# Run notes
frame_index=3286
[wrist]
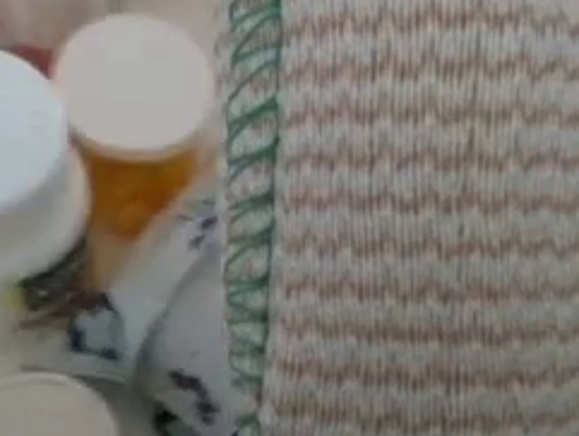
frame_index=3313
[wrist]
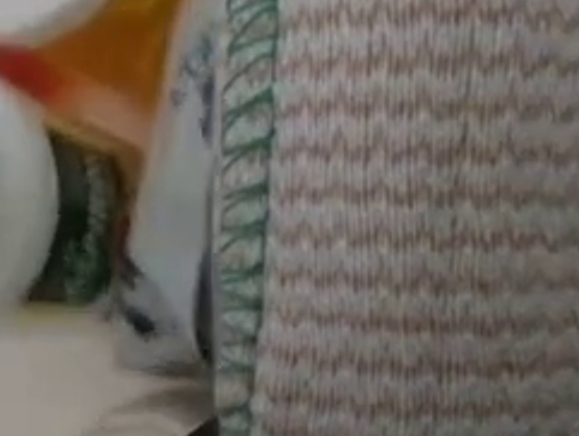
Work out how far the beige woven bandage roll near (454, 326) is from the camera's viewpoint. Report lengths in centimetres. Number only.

6.3

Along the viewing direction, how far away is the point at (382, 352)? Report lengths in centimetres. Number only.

6.4

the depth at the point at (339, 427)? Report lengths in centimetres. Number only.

6.5

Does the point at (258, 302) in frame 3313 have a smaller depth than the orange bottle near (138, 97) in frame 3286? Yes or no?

Yes

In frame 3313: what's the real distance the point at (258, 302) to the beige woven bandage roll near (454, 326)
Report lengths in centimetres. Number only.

1.8

